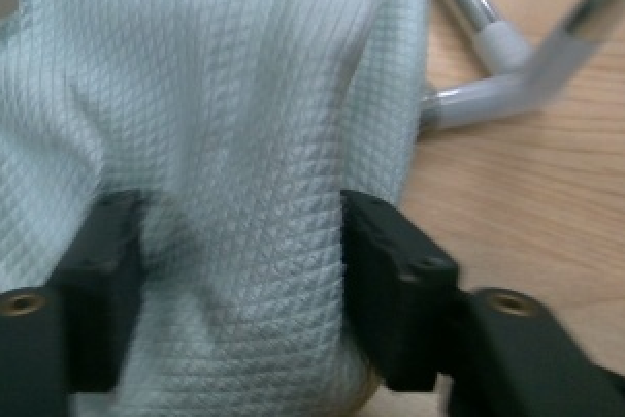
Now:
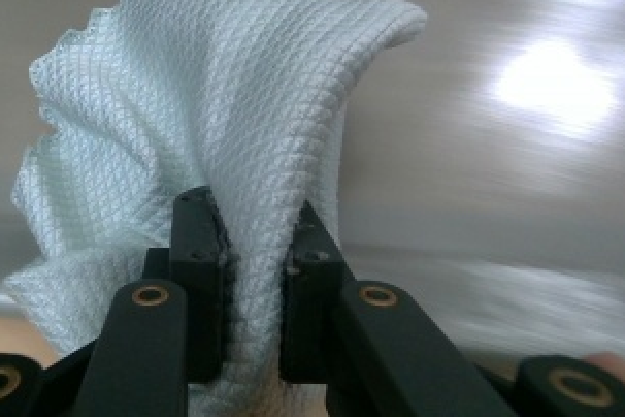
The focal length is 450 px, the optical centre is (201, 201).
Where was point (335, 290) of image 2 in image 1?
on the gripper
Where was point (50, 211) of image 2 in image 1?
moved
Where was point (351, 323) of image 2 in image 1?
on the gripper
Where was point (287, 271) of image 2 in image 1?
on the gripper
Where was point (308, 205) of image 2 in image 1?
on the gripper
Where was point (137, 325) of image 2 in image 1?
on the gripper
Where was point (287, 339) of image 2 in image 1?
on the gripper
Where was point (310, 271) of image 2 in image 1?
on the gripper
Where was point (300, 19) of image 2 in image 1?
moved
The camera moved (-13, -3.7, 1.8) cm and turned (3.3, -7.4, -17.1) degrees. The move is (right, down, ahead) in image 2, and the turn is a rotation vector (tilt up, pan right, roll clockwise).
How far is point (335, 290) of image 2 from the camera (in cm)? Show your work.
Match in image 1: it moves with the camera, so can't triangulate
Estimated depth ≈ 7.5 cm
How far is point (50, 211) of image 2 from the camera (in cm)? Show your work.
Match in image 1: it moved, so can't triangulate
Estimated depth ≈ 13.1 cm
